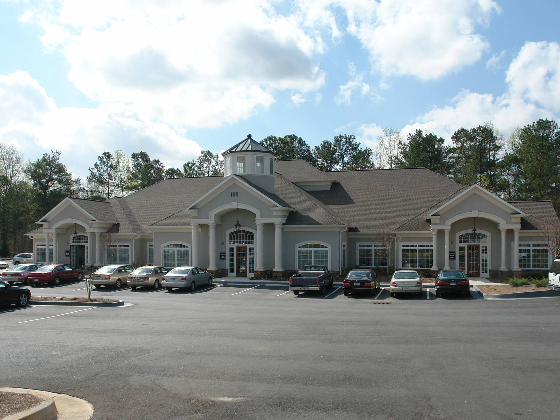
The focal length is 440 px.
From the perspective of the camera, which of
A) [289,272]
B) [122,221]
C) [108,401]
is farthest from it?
[122,221]

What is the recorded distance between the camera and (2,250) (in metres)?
69.9

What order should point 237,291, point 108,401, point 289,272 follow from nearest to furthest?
point 108,401, point 237,291, point 289,272

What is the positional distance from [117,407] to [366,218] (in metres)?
28.2

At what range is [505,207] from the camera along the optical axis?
28627 millimetres

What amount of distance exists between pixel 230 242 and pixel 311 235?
6.23 m

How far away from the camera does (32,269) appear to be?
3085 cm

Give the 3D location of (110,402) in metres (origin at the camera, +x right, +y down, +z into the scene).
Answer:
(-2.79, 3.18, 7.35)

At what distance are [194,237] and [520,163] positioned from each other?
4072cm

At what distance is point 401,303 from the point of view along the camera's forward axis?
20297 millimetres

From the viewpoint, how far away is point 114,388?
803 centimetres

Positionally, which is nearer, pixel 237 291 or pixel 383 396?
pixel 383 396

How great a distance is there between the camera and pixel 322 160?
2827 inches

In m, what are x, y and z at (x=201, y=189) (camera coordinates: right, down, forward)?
(-7.33, -1.95, 41.57)

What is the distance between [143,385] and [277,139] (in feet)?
212

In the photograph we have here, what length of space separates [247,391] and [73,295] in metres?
19.9

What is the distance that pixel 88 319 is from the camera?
16.0m

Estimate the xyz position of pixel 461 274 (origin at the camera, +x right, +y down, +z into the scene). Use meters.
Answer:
(9.41, 3.37, 22.58)

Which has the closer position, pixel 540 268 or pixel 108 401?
pixel 108 401

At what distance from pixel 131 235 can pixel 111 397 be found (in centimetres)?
2951

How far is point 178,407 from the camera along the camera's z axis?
706 cm

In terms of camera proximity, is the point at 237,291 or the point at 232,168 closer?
the point at 237,291

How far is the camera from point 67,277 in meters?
30.9
